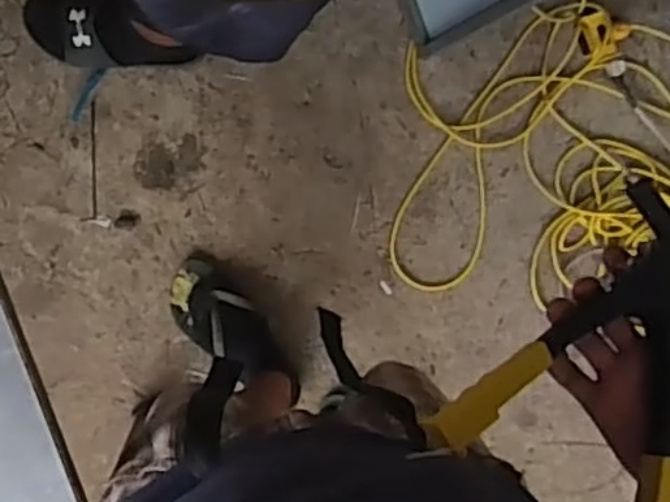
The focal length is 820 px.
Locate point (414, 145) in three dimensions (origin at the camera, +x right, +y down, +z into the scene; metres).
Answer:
(0.132, -0.179, 1.383)

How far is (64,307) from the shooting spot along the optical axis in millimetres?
1328

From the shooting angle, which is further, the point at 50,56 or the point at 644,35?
the point at 644,35

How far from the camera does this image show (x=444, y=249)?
1412mm

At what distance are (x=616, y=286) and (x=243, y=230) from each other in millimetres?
880

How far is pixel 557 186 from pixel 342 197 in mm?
372

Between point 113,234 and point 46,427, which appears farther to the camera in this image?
point 113,234

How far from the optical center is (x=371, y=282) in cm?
140.7

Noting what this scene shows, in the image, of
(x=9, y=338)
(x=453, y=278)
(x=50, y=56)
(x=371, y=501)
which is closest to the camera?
(x=371, y=501)

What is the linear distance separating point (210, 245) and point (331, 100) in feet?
1.030

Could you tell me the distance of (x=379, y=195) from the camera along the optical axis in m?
1.398

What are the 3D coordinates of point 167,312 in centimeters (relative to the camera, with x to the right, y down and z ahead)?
(-27.5, 10.0, 134.4)

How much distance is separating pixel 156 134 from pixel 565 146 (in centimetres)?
69.4

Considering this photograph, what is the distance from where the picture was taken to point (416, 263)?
4.619 feet

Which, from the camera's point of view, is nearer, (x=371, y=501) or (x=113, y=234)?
(x=371, y=501)

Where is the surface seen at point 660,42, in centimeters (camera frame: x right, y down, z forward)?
(56.5, -36.5, 144.9)

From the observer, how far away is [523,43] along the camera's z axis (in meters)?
1.393

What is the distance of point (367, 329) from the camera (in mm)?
1410

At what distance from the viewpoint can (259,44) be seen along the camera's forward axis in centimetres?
68.4

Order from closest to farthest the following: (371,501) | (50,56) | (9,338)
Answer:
(371,501) → (9,338) → (50,56)

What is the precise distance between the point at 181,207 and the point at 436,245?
0.434 m

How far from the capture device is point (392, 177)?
54.90 inches

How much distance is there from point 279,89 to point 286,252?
0.273 metres
